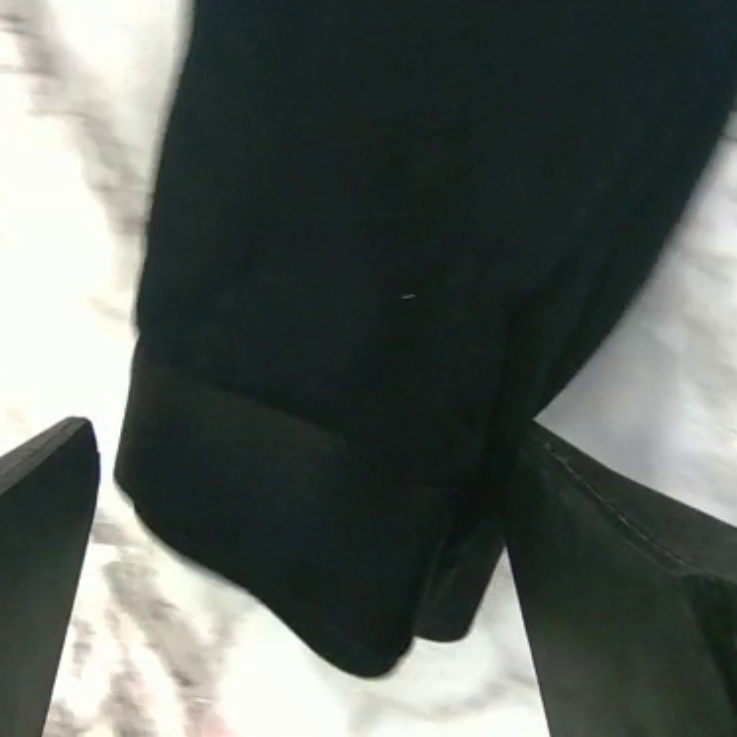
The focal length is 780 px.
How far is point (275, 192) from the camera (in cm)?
14.8
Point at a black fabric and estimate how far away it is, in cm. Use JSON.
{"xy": [461, 80], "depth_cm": 13.4}
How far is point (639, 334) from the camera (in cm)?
14.7
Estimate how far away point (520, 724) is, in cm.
17.9
